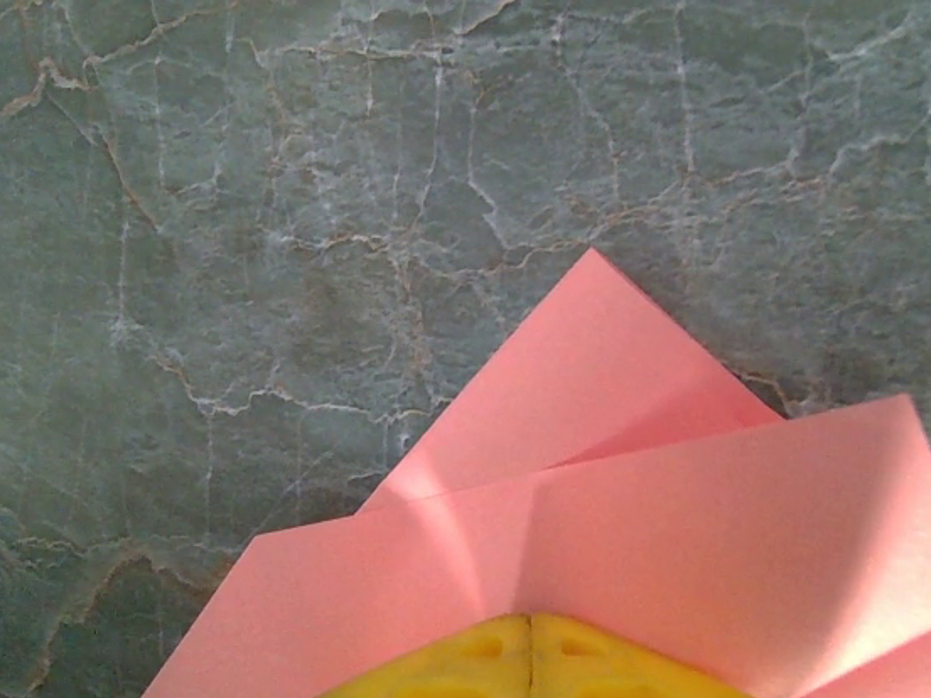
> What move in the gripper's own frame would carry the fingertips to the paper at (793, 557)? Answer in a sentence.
Head 28 mm right, 26 mm up and 12 mm back.
